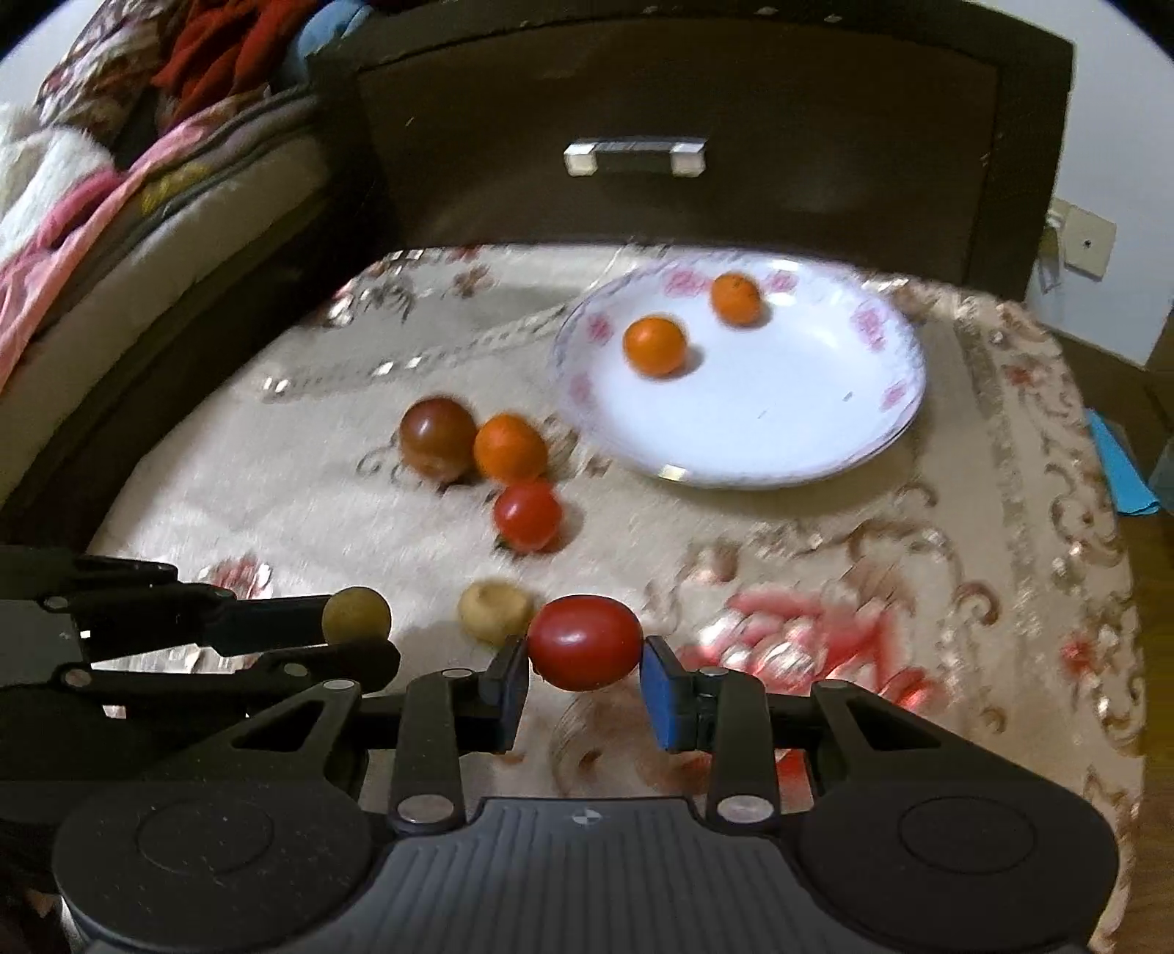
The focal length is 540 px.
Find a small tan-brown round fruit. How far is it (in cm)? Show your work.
Location: (495, 610)
Endpoints: (481, 641), (507, 582)
Apparent size = √((507 − 481)² + (641 − 582)²) = 64 px
Actual size ≈ 2.4 cm
Depth = focal length × actual size / apparent size = 540 × 2.4 / 64 = 20.2 cm
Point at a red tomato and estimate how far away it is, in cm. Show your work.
Location: (585, 643)
Endpoints: (584, 595), (584, 690)
Apparent size = 690 − 595 = 95 px
Actual size ≈ 2.5 cm
Depth = focal length × actual size / apparent size = 540 × 2.5 / 95 = 14.2 cm
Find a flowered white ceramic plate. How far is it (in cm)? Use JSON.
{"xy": [792, 398], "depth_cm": 24.8}
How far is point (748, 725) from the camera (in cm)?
7.6
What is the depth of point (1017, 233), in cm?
22.8
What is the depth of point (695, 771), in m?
0.164
